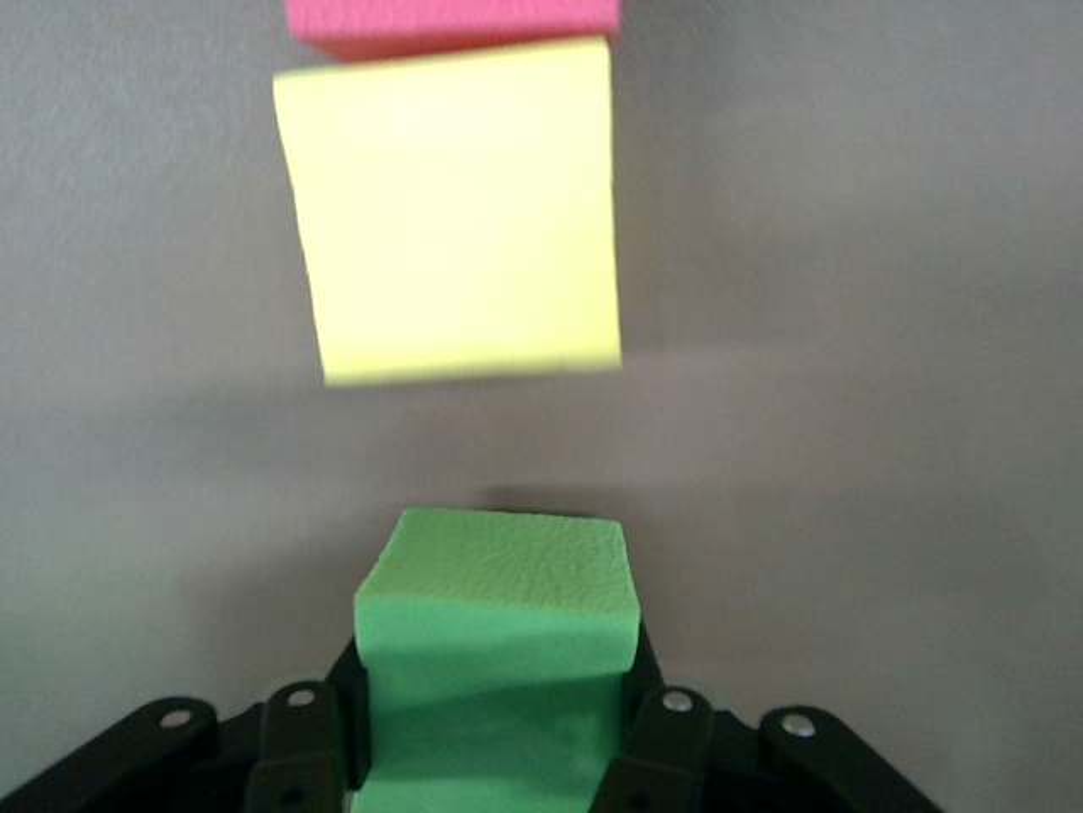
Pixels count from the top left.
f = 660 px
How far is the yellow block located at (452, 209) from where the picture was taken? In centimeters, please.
Looks like 13.6 centimeters.

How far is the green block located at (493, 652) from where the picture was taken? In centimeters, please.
Looks like 12.3 centimeters.

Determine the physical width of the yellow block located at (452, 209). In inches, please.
Looks like 2.6 inches.

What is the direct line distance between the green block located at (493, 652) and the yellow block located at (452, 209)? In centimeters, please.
Somewhere around 8.9 centimeters.

